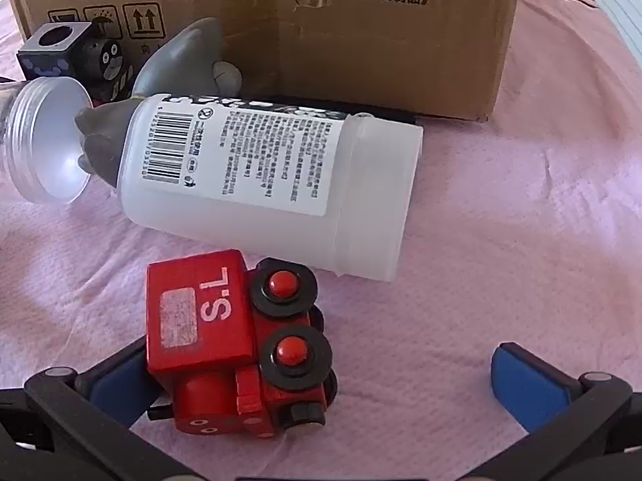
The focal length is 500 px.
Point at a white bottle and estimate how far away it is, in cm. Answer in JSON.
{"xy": [287, 182], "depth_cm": 12.6}
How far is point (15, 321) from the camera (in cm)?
15.3
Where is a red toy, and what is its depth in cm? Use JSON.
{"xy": [238, 348], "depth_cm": 11.9}
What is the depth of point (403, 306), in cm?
16.4
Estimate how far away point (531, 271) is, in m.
0.173
